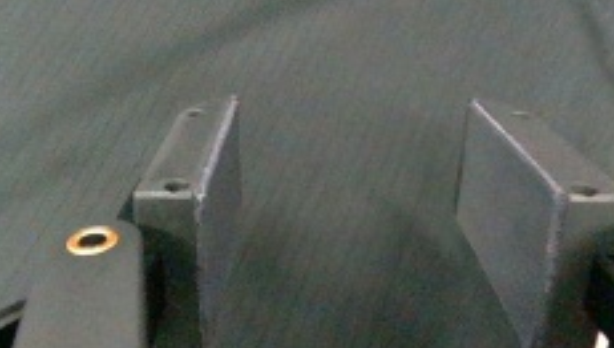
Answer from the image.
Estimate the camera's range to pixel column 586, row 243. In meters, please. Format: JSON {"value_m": 0.08}
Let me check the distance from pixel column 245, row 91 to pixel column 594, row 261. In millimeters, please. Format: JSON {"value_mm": 106}
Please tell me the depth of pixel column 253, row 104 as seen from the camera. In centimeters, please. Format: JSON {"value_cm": 16}
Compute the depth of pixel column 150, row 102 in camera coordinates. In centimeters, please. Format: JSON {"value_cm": 16}
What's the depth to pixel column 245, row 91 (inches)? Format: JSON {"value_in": 6}
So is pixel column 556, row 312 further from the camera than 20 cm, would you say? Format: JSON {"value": false}
